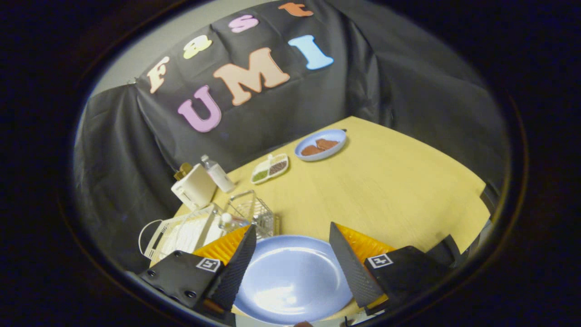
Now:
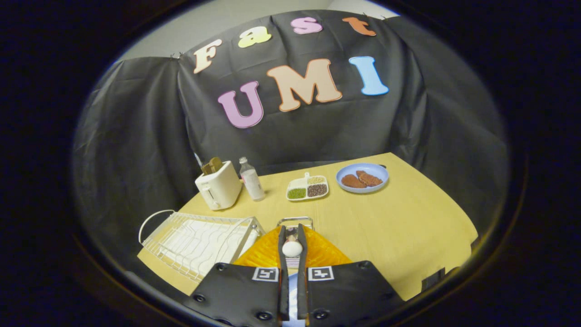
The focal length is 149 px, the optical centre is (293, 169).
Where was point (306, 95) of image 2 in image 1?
[254, 85]
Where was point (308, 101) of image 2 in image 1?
[258, 89]
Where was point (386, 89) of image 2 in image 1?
[330, 59]
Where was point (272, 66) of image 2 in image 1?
[216, 68]
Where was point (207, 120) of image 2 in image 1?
[174, 132]
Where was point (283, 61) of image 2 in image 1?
[226, 60]
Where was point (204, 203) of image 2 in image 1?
[186, 207]
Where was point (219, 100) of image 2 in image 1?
[179, 111]
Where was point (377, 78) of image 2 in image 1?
[319, 52]
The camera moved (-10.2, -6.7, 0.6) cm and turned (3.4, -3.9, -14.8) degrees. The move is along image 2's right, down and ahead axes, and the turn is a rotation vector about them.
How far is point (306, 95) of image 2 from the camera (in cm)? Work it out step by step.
Same point in image 1: (254, 85)
Lens distortion: too large to triangulate
Estimated depth ≈ 69.4 cm
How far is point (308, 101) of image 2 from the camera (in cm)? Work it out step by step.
Same point in image 1: (258, 89)
Lens distortion: too large to triangulate
Estimated depth ≈ 70.6 cm
